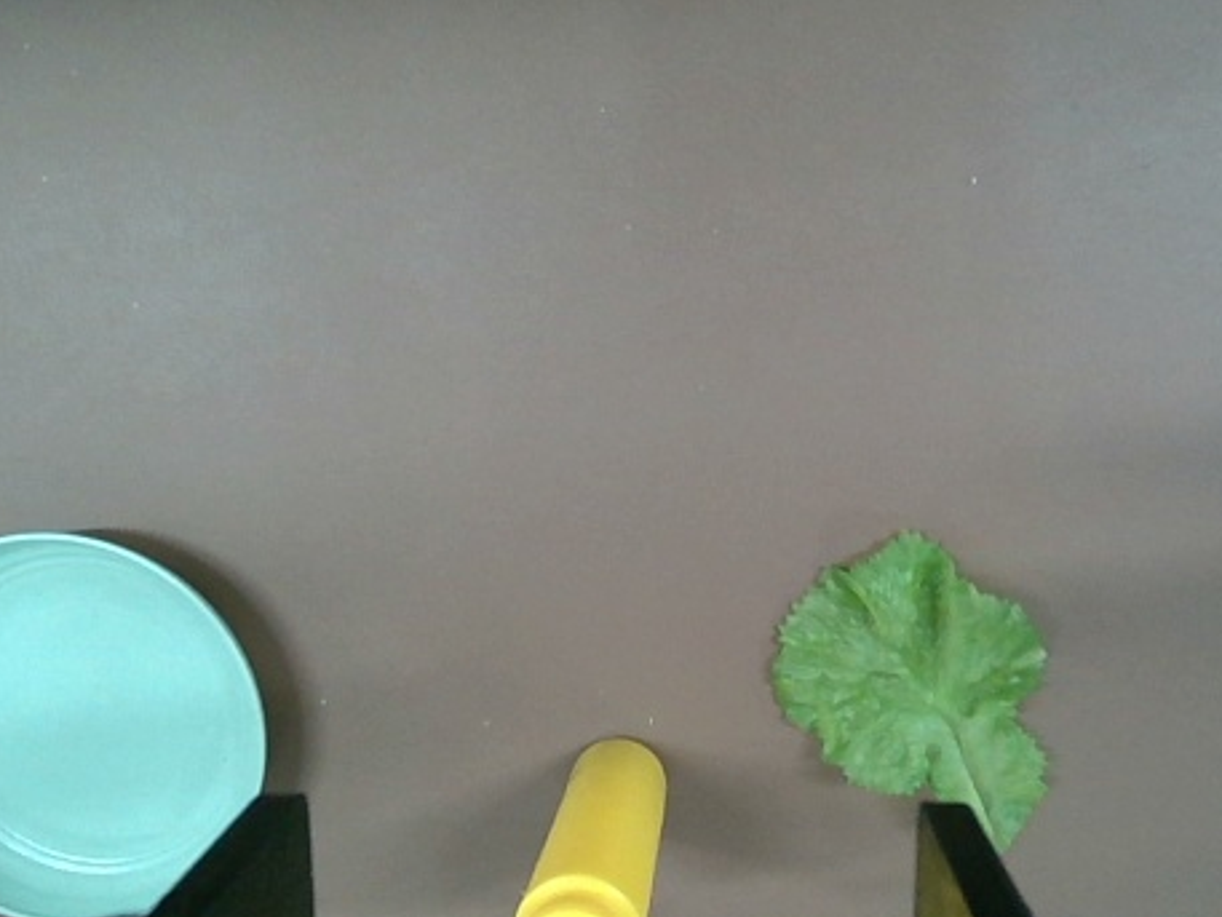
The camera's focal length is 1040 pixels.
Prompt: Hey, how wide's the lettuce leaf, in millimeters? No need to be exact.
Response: 144 mm

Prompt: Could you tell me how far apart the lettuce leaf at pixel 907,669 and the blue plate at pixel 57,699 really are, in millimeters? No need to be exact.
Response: 420 mm

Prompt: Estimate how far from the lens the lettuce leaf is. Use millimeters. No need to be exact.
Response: 485 mm

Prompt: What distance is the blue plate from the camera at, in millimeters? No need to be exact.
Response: 512 mm

